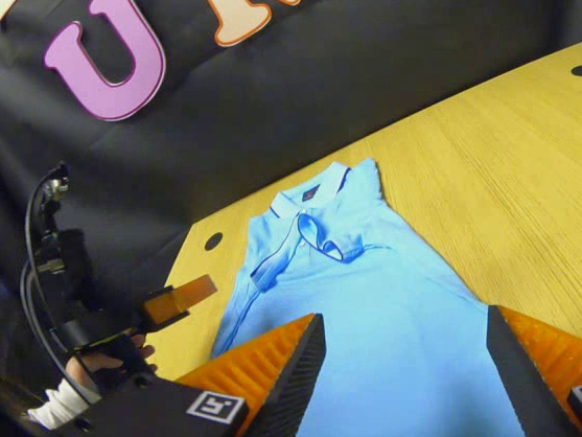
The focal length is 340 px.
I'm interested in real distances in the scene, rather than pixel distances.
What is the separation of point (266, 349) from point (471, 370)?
0.694 feet

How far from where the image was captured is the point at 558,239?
10.17 inches

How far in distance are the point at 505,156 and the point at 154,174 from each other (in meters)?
0.730

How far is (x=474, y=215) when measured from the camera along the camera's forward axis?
35.3 cm

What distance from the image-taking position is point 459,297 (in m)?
0.294

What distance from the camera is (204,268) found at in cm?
66.3

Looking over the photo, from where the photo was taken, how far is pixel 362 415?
0.265 m

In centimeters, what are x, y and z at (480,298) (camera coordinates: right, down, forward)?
(17.4, 9.4, 27.9)

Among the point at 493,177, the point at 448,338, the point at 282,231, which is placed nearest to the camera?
the point at 448,338

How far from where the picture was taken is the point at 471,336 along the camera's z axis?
257 millimetres

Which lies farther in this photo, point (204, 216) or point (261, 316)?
point (204, 216)

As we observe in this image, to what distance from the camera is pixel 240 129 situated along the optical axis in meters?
0.683

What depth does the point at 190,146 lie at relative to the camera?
71.3cm

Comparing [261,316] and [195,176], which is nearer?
[261,316]

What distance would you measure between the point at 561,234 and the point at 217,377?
1.102 ft

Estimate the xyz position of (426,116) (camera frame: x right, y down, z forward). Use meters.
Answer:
(0.263, -0.229, 0.595)

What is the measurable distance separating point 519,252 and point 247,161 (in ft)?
1.939

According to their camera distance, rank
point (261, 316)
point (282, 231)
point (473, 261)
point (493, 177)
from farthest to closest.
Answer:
point (282, 231) → point (261, 316) → point (493, 177) → point (473, 261)

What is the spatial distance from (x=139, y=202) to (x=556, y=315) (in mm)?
858

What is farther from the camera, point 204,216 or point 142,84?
point 204,216

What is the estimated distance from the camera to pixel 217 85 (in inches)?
24.39

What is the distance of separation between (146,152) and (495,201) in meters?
0.710

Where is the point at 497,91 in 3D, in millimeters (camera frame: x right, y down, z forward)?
(390, -279, 514)
